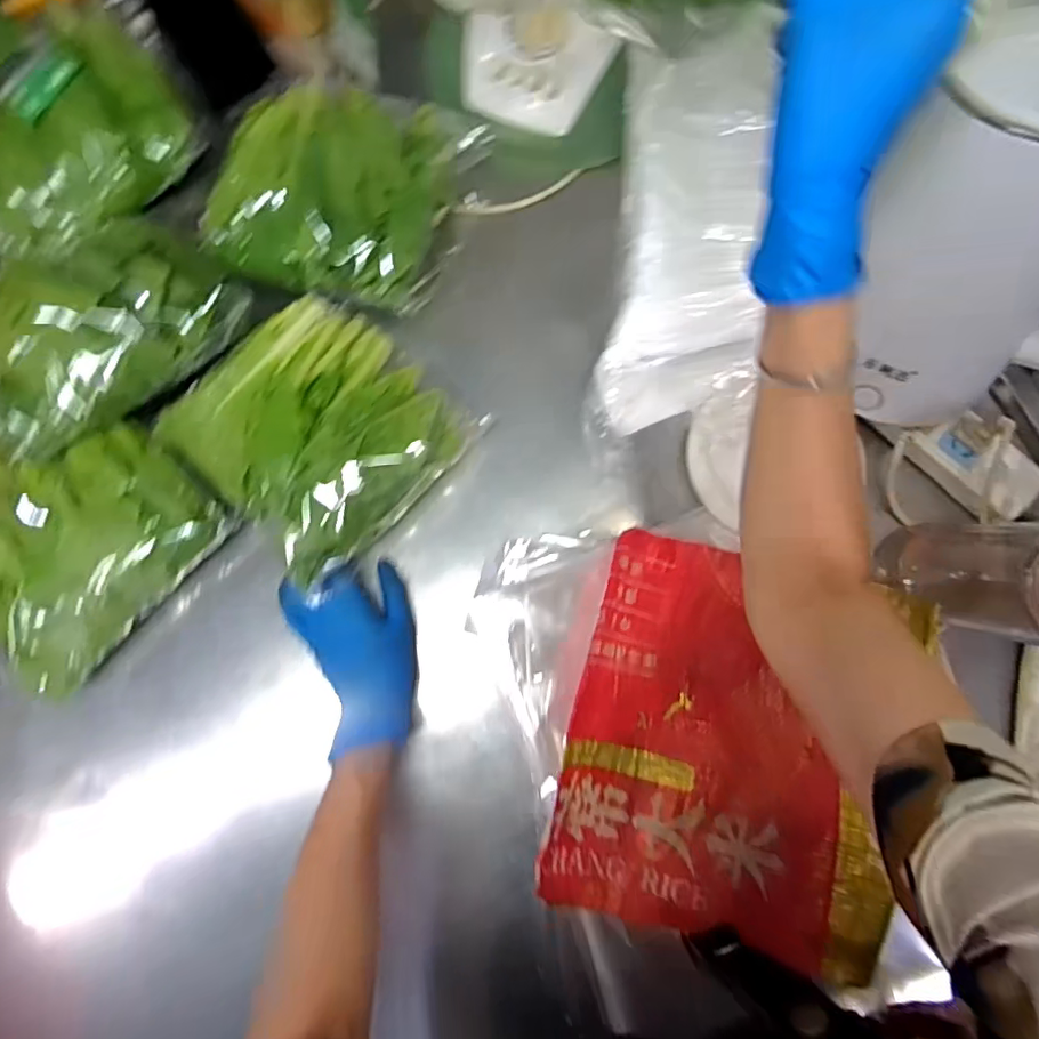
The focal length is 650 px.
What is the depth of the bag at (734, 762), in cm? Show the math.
Edges: (729, 550), (630, 925)
Physical size ≈ 28.3 cm
Size in pixels = √((729 − 630)² + (925 − 550)²) = 388 px
Depth = focal length × physical size / size in pixels = 650 × 28.3 / 388 = 47.4 cm
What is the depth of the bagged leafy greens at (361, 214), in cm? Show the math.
Edges: (221, 163), (449, 251)
Physical size ≈ 19.5 cm
Size in pixels = √((449 − 221)² + (251 − 163)²) = 244 px
Depth = focal length × physical size / size in pixels = 650 × 19.5 / 244 = 51.9 cm
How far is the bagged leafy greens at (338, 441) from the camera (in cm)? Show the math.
Edges: (224, 501), (394, 342)
Physical size ≈ 18.2 cm
Size in pixels = √((394 − 224)² + (501 − 342)²) = 233 px
Depth = focal length × physical size / size in pixels = 650 × 18.2 / 233 = 50.8 cm
